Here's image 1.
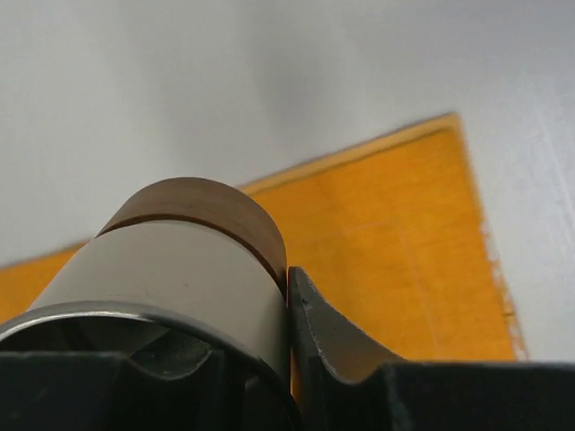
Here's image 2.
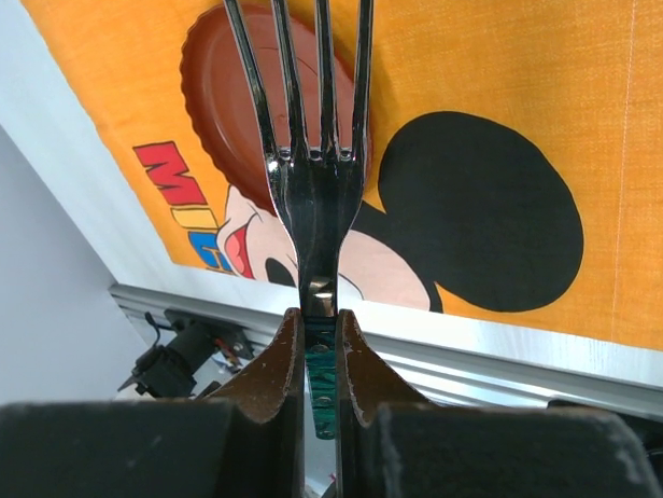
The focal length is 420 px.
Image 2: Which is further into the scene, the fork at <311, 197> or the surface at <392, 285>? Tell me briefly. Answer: The surface at <392, 285> is farther.
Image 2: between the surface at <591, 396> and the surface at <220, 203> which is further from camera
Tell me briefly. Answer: The surface at <220, 203> sits farther back.
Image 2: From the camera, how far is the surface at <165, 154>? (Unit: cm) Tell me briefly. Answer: Maybe 44.7 centimetres.
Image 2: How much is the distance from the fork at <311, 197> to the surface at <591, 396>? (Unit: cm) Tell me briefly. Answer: Roughly 33.6 centimetres in a straight line.
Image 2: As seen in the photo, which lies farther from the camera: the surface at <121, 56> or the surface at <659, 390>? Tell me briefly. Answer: The surface at <121, 56>, by depth.
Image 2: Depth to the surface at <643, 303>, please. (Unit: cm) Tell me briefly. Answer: Looks like 26.3 centimetres.
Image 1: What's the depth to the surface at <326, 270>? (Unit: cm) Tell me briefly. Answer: The depth is 29.9 centimetres.
